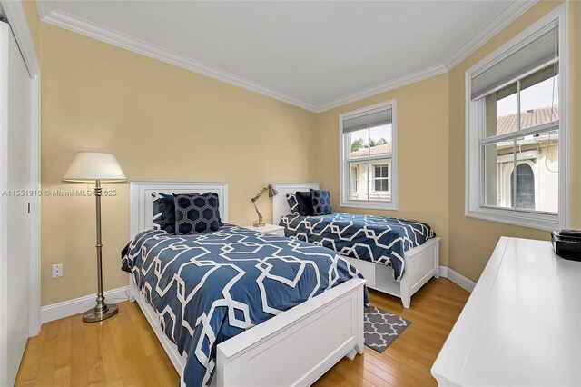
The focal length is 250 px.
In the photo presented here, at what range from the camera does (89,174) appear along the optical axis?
198 cm

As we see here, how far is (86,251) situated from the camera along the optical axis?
231 cm

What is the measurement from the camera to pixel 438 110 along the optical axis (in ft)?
10.4

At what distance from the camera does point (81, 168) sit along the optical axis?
1980mm

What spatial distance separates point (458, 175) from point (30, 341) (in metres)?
4.25

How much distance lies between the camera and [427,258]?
2.82 meters

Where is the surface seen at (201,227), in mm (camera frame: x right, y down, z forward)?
(-860, 331, 2422)

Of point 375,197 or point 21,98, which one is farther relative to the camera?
point 375,197

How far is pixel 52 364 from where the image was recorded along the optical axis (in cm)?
162

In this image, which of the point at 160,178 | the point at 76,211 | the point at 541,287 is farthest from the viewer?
the point at 160,178

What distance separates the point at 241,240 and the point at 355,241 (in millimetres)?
1297

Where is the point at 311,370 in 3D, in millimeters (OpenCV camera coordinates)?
(120, 992, 1400)

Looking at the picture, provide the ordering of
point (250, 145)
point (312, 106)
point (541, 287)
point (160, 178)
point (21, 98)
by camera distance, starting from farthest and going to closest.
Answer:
point (312, 106) → point (250, 145) → point (160, 178) → point (21, 98) → point (541, 287)

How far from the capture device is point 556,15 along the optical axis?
6.07 ft

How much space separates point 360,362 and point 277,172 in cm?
283

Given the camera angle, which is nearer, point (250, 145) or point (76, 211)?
point (76, 211)

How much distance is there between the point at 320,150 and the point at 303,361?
376 cm

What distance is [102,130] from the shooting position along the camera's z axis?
239 centimetres

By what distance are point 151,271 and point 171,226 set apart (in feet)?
2.23

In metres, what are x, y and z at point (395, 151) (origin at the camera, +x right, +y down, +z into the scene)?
(1.50, -0.60, 3.57)

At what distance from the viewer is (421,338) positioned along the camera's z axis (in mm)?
1894

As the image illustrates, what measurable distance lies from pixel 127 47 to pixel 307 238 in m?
2.90

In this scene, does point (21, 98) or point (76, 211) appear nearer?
point (21, 98)
